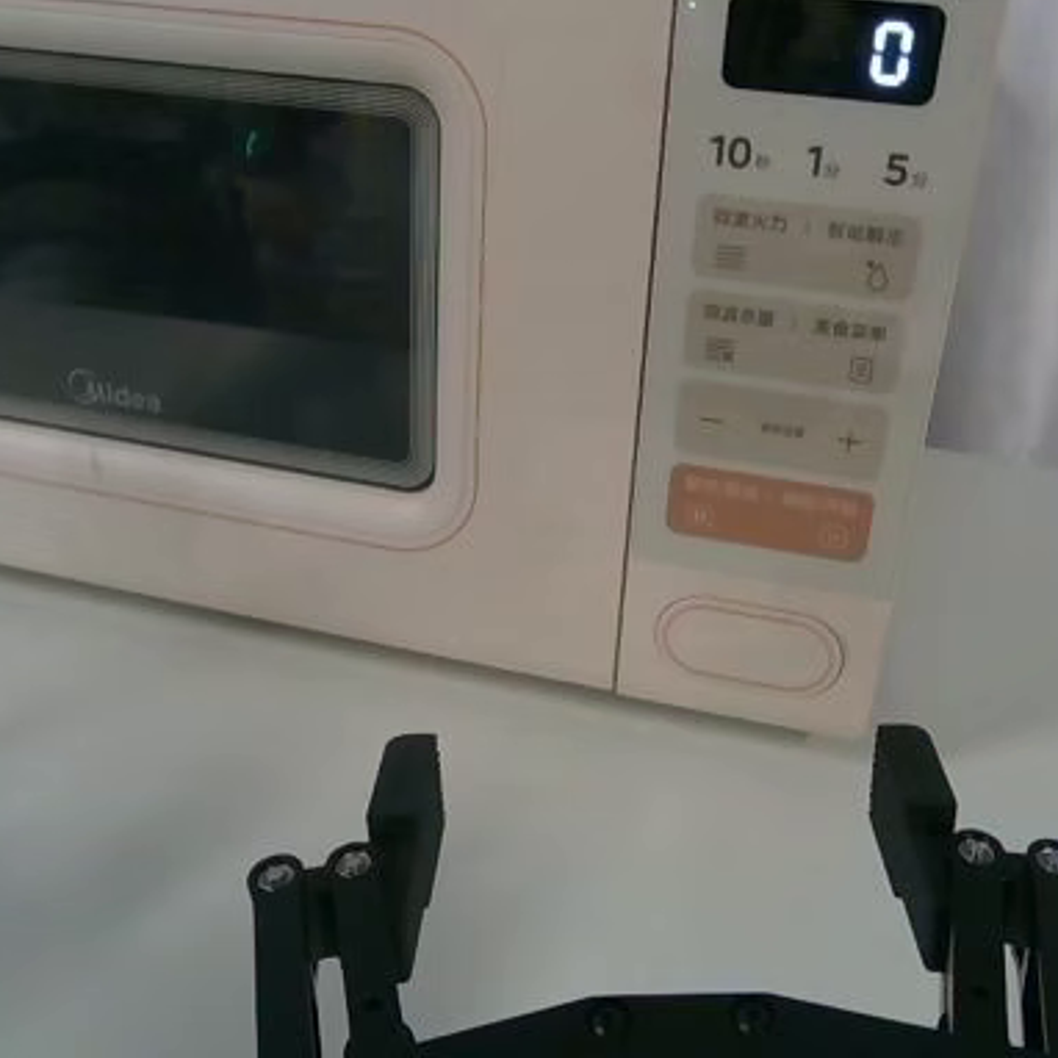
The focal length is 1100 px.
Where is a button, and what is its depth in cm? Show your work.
Pixel: (721, 641)
Opposite edges: (657, 626), (842, 663)
Span in pixels = √((842 - 657)² + (663 - 626)²) = 189 px
True span ≈ 5.7 cm
Distance from the camera = focal length · true span / span in pixels = 1100 · 5.7 / 189 = 33.2 cm
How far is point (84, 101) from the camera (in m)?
0.325
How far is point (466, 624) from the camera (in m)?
0.360
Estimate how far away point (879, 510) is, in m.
0.311
